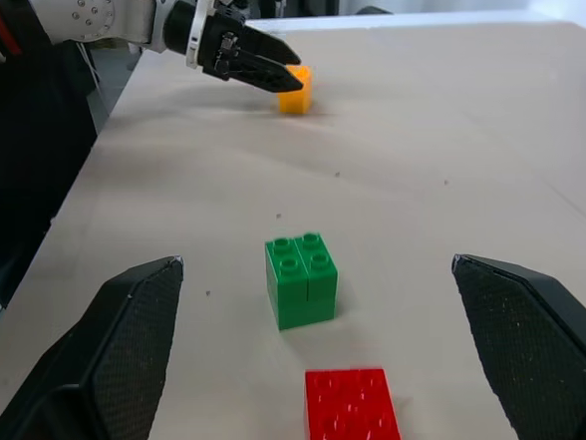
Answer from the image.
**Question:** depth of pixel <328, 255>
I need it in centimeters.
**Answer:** 19.2 centimeters

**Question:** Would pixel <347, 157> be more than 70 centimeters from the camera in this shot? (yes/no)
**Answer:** no

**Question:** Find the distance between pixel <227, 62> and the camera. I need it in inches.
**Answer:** 14.3 inches

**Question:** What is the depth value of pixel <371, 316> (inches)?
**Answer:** 8.1 inches

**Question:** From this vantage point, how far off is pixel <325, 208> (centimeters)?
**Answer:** 27.4 centimeters

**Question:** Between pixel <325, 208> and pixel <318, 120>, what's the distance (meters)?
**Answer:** 0.140 meters

